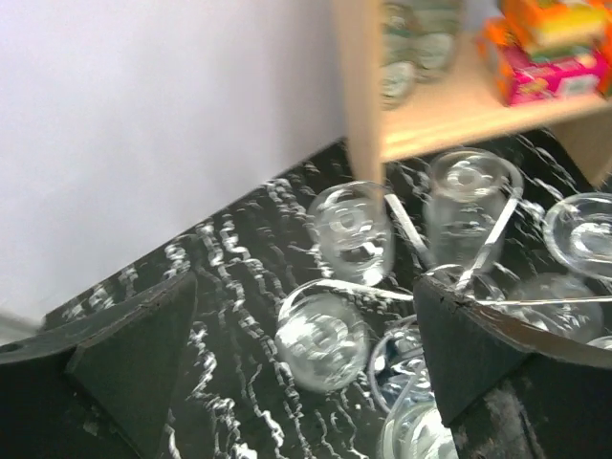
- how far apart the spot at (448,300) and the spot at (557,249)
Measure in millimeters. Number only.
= 202
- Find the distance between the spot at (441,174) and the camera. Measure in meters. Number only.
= 0.313
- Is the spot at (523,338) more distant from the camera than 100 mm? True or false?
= False.
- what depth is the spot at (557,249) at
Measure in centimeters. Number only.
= 26.2
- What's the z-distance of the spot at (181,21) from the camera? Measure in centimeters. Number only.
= 46.6
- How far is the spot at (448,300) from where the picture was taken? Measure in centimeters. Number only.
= 11.2
